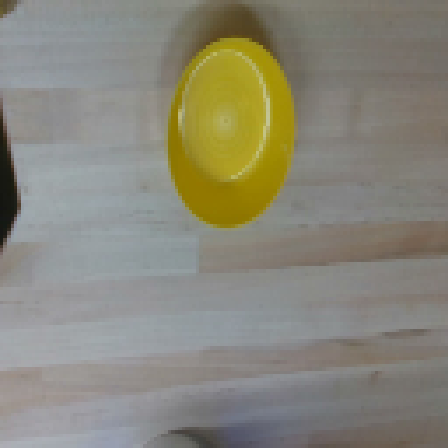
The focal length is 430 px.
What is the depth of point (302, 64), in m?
0.407
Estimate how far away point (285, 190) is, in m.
0.445
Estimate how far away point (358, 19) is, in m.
0.404
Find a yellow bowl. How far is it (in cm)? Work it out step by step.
Location: (232, 131)
Edges: (169, 133), (292, 133)
Apparent span = 292 - 169 = 123 px
Actual span ≈ 11.1 cm
Distance from the camera = focal length · actual span / apparent span = 430 · 11.1 / 123 = 38.8 cm
